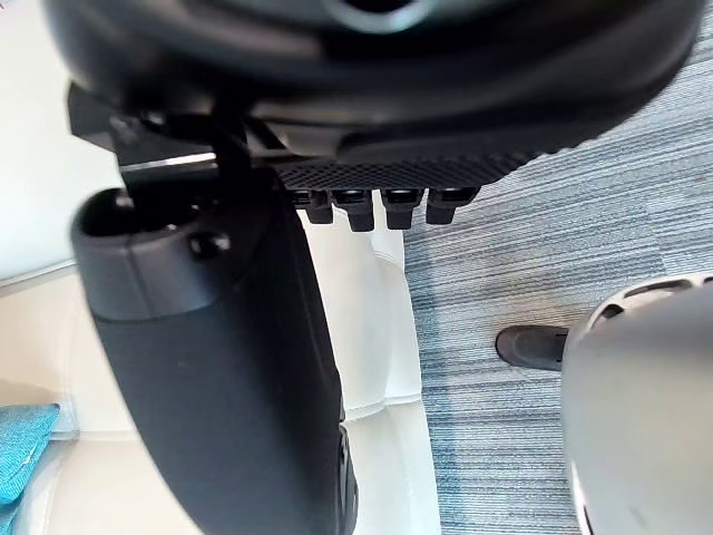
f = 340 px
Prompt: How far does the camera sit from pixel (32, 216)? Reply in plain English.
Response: Close to 33.3 cm.

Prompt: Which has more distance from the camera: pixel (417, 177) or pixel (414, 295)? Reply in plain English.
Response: It's pixel (414, 295).

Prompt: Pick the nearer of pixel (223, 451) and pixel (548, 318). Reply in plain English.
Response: Pixel (223, 451) is the nearer one.

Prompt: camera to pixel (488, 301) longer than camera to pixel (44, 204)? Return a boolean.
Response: True

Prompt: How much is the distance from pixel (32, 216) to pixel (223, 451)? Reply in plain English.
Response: It's about 42.6 cm.

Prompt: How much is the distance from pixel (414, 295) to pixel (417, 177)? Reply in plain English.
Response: Around 56.9 cm, point to point.

